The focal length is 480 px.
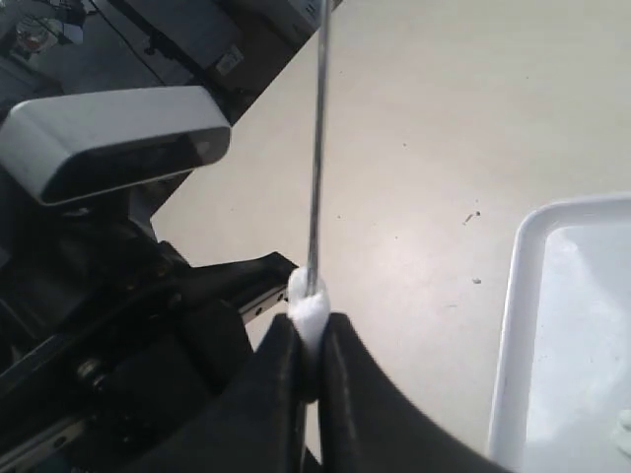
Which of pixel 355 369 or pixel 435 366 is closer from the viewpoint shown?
pixel 355 369

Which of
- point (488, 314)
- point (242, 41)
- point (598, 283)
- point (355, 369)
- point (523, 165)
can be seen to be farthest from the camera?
point (242, 41)

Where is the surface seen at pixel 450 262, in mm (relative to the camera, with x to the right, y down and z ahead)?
(114, 39, 407)

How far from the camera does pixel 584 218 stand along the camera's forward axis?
0.350 meters

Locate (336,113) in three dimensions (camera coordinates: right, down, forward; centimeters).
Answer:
(3.1, -14.1, 67.2)

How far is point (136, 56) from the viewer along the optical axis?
1.805 metres

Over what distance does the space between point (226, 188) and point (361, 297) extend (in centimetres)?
38.5

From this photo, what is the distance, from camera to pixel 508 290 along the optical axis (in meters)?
0.348

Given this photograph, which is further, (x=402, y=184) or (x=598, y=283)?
(x=402, y=184)

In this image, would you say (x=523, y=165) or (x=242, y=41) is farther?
(x=242, y=41)

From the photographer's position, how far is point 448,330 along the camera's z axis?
0.372 m

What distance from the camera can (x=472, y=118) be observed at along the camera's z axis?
49.0cm

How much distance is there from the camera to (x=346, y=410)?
7.5cm

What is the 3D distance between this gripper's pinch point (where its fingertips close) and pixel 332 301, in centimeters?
35.4

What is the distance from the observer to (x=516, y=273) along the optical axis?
0.356 meters

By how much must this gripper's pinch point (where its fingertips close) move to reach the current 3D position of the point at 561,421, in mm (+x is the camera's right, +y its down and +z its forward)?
(146, 89, 169)

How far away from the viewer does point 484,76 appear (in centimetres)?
51.5

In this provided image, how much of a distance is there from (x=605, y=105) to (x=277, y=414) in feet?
1.382

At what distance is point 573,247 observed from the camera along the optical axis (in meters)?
0.345

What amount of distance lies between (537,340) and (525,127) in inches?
7.95

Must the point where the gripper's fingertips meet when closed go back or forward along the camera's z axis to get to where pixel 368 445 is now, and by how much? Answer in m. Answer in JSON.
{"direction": "back", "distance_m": 0.055}

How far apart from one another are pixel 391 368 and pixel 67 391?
279 mm

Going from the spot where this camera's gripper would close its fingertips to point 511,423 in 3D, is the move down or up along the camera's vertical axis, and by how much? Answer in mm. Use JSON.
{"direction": "down", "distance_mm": 97}

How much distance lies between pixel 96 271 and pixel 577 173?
354 mm

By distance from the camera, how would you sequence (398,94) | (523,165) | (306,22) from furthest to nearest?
(306,22)
(398,94)
(523,165)

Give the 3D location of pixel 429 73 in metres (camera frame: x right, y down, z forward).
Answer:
(0.138, -0.171, 0.584)

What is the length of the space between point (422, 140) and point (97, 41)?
1.632 meters
